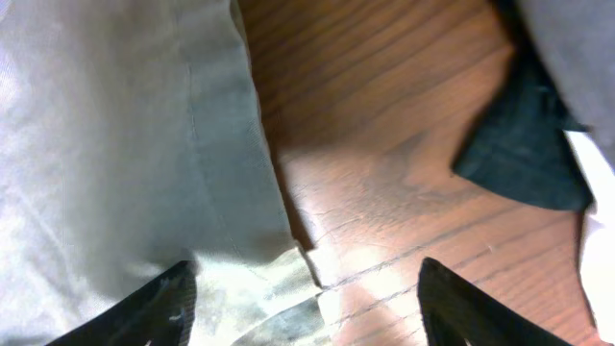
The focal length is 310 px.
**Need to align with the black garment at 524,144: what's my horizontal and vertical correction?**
right by 10.0 cm / up by 2.3 cm

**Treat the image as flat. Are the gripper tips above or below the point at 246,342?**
above

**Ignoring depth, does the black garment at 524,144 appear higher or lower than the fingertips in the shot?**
higher

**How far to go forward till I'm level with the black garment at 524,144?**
6.3 cm

